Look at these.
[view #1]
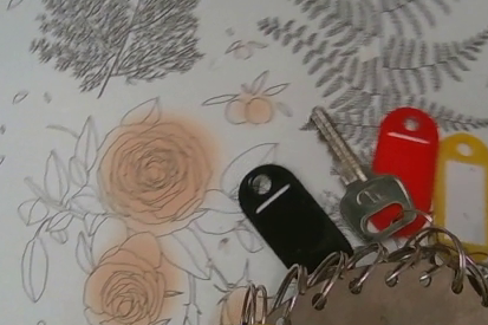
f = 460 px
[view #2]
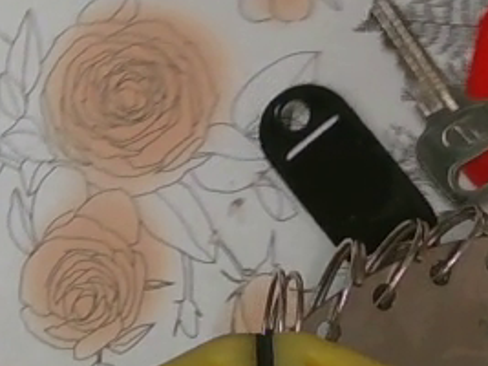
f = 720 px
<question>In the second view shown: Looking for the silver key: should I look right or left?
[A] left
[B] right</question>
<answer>B</answer>
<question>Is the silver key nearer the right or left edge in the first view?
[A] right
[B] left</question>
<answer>A</answer>
